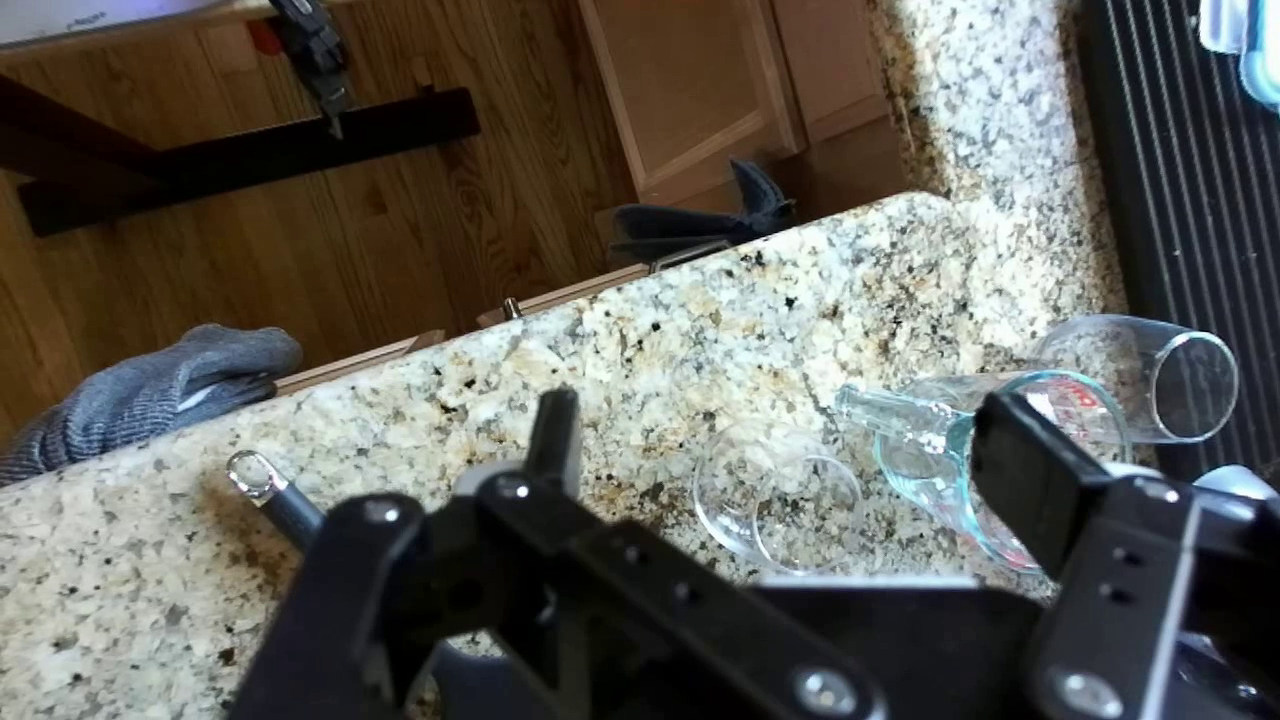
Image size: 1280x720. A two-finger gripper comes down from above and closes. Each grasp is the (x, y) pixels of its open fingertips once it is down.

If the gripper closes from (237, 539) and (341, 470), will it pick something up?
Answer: Yes

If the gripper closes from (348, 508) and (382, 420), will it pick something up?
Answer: No

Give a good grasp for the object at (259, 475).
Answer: [[244, 518], [307, 464]]

